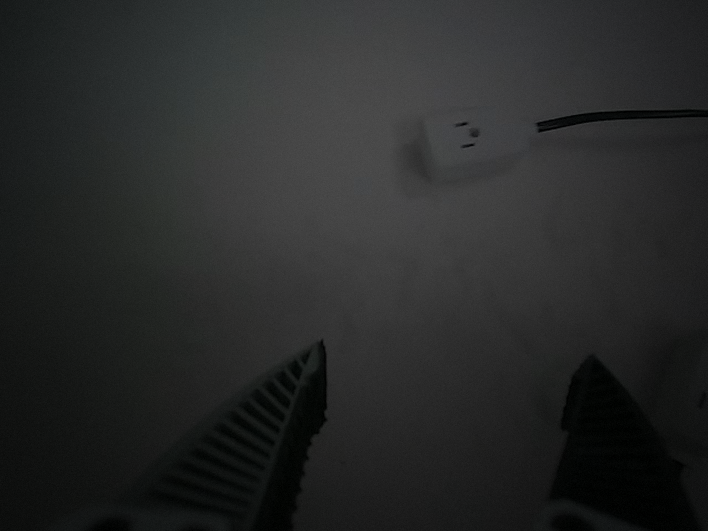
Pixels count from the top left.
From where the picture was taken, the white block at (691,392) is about 22 centimetres away.
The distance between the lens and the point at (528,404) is 23 centimetres.
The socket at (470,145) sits 24 centimetres from the camera.
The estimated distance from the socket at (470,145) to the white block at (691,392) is 15 centimetres.
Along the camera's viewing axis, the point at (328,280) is 25 centimetres out.
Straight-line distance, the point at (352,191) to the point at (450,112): 6 centimetres.
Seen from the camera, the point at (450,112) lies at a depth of 25 centimetres.
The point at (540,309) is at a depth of 24 centimetres.
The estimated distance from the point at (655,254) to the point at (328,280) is 16 centimetres.
